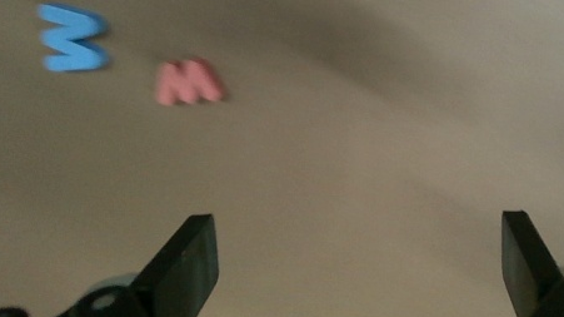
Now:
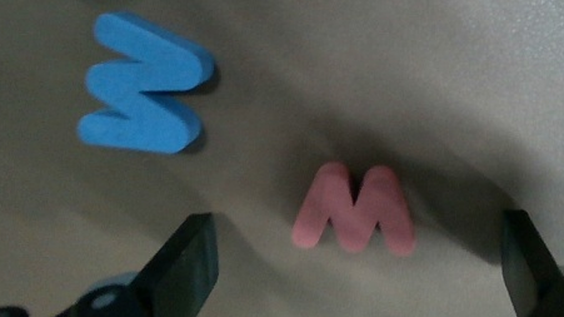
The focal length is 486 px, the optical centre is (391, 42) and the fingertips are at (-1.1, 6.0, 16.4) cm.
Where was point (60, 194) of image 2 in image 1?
[39, 102]
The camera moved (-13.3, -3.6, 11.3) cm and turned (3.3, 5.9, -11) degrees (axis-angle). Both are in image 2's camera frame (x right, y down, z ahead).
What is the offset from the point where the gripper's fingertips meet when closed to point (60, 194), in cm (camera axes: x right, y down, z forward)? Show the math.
In image 1: (39, 102)
Lens distortion: small
Corrected for the turn = (39, 102) rotated by (-3.3, -5.9, 11) degrees = (-54, 57)
Shift in y = 57 − 194 = -137 px
Pixels from centre = 57 − 42 = 15 px
Depth = (focal length × move down − pixels from centre × move ahead) ÷ shift = (486 × (-3.6) − 15 × 11.3) ÷ (-137) = (-1749.6 − 169.5) ÷ (-137) = -1919.1 ÷ (-137) = 14.0 cm
Right of the camera ≈ -9.7 cm
Down from the camera ≈ 4.5 cm
Offset = (right, down, depth) − fingertips = (-9.7, 4.5, 14.0) − (-1.1, 6.0, 16.4) = (-8.6, -1.5, -2.4) cm
Would the fingertips close on that exact spot? no
